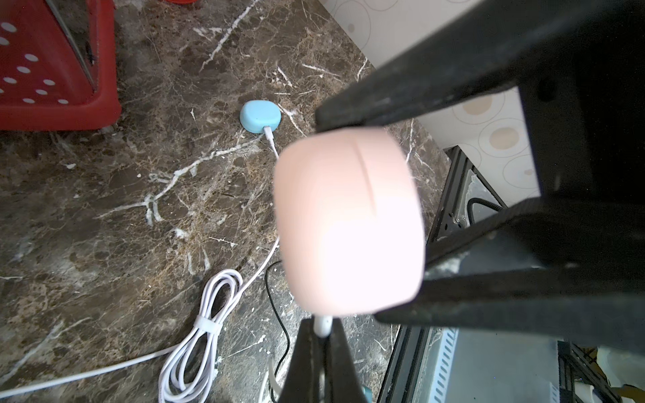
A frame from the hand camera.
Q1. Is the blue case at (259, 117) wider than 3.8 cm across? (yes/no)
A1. yes

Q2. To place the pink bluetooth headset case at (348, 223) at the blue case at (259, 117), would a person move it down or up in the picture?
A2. up

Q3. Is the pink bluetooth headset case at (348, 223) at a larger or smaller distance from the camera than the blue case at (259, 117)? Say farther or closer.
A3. closer

